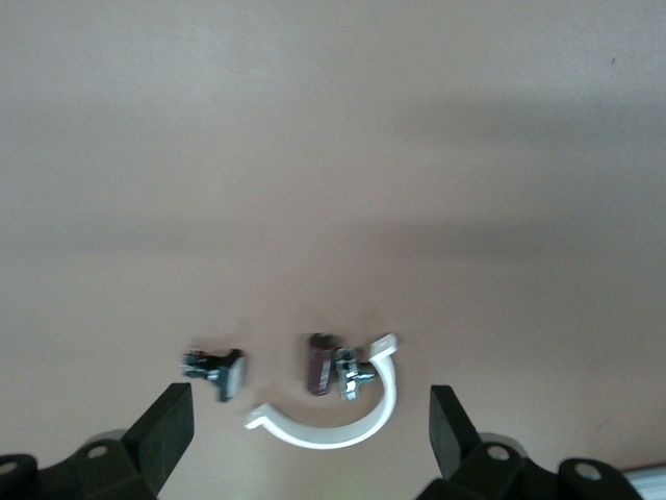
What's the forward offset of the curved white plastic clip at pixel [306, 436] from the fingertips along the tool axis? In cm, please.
29.2 centimeters in the pointing direction.
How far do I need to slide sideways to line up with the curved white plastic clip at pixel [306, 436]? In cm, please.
2.5 centimeters left to line up with the curved white plastic clip at pixel [306, 436].
